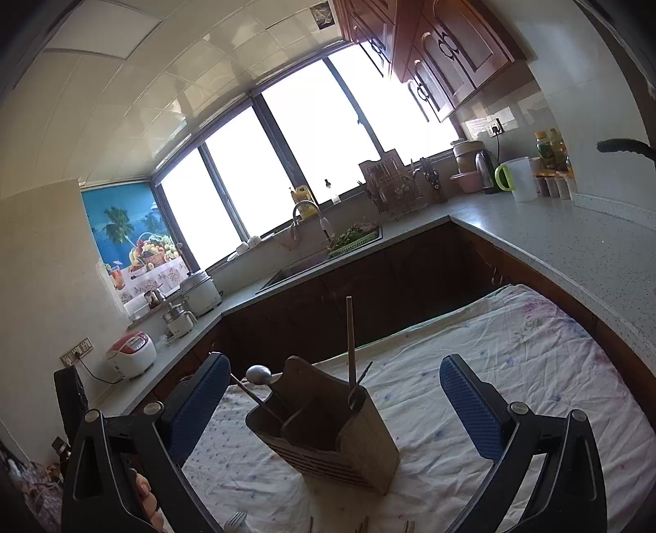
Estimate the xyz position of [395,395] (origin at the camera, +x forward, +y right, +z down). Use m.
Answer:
(0.373, 0.101, 0.186)

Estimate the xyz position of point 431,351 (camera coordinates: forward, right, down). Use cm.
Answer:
(42.7, 17.9, 12.9)

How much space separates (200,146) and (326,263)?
67.65 inches

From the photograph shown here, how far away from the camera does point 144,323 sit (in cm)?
140.4

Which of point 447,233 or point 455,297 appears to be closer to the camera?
point 447,233

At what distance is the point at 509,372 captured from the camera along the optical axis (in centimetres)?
28.7

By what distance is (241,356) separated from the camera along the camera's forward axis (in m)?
1.508

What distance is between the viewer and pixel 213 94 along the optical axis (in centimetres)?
139.1

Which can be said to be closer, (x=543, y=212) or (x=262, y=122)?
(x=543, y=212)

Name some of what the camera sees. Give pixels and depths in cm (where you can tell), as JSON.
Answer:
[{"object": "grey counter", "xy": [573, 246]}, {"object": "rice cooker", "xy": [130, 355], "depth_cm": 94.5}, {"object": "wooden utensil holder", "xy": [328, 443], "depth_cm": 24.2}, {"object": "fork", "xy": [234, 522]}, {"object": "thin chopstick", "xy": [349, 328]}, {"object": "metal spoon", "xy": [258, 373], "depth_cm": 31.5}]

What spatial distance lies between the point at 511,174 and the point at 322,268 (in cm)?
96.7

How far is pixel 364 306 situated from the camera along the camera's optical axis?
1.313 metres

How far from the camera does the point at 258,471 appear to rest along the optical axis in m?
0.320

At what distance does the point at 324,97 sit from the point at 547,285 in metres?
1.949

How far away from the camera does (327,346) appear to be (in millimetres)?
1440

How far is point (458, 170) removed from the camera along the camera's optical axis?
1.311 metres

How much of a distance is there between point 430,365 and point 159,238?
2414mm

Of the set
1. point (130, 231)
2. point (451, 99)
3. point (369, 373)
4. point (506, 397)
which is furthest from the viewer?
point (130, 231)
